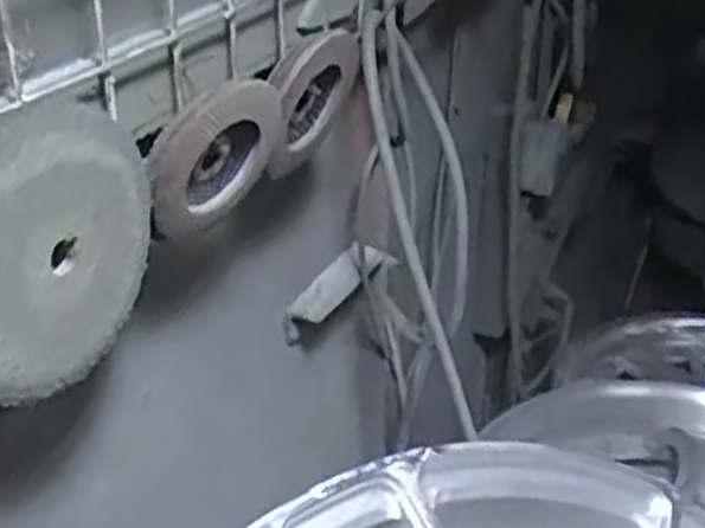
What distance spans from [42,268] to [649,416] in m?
0.88

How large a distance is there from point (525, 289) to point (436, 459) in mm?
1054

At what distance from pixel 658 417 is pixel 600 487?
71.1cm

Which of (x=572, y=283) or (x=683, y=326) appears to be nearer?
(x=683, y=326)

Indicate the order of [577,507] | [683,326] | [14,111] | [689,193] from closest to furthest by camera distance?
[14,111], [577,507], [683,326], [689,193]

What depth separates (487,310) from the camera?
136.3 centimetres

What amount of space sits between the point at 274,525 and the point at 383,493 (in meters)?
0.06

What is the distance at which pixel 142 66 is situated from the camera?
0.46m

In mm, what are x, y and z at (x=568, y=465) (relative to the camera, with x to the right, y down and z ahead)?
(99, 93, 438)

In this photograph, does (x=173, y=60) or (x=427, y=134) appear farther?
(x=427, y=134)

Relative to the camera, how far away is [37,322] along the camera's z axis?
0.40m

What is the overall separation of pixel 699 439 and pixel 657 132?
71.8 cm

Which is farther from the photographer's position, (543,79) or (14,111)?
(543,79)

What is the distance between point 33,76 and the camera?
0.40 meters

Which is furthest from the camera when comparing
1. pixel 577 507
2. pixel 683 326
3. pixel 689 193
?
pixel 689 193

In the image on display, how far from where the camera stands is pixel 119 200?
429 mm

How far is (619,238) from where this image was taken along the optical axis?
183.2 centimetres

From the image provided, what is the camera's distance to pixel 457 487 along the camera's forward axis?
16.00 inches

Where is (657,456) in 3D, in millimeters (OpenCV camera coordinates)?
(357, 226, 1120)

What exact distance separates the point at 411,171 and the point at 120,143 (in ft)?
1.19

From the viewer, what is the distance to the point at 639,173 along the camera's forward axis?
172.5 centimetres

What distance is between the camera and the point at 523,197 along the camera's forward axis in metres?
1.26

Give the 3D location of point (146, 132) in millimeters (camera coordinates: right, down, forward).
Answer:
(-103, -66, 469)
